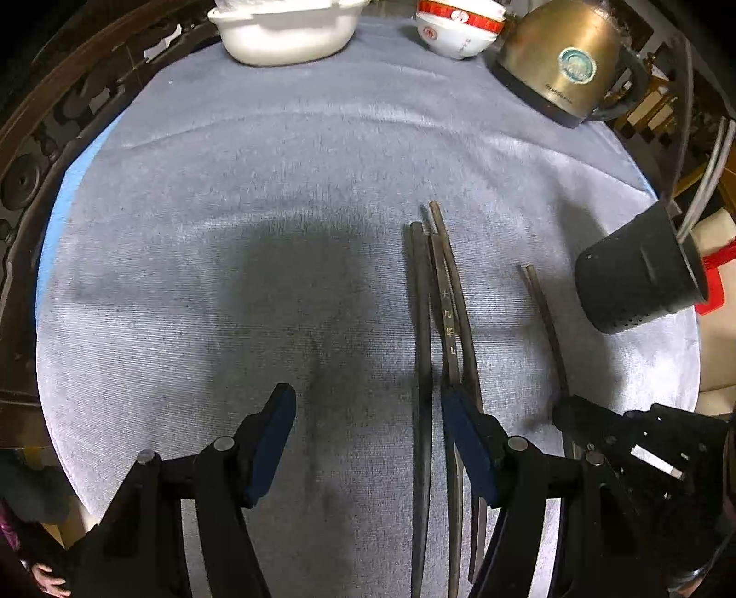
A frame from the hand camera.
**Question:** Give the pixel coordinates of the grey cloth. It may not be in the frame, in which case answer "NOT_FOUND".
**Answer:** (230, 184)

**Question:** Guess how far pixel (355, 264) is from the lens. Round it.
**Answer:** 15 centimeters

